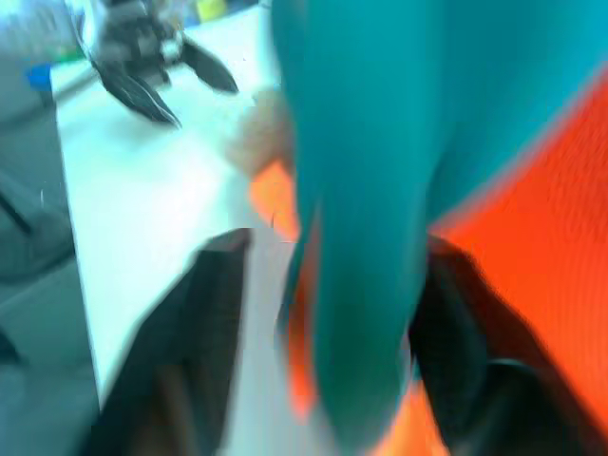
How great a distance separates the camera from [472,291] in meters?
0.065

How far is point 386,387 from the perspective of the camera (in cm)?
7.2

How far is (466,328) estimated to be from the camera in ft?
0.200

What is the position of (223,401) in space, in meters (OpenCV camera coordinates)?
(-0.015, 0.034, 0.073)

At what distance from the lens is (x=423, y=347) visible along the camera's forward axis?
0.231 ft

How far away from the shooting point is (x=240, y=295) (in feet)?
0.261

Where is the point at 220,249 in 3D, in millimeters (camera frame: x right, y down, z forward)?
(-17, 5, 80)

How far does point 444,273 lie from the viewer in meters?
0.067

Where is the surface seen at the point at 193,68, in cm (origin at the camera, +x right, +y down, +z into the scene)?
(-9.2, -13.9, 32.5)

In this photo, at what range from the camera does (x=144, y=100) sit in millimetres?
291

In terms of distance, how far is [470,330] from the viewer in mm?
61

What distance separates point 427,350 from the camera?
0.069 m
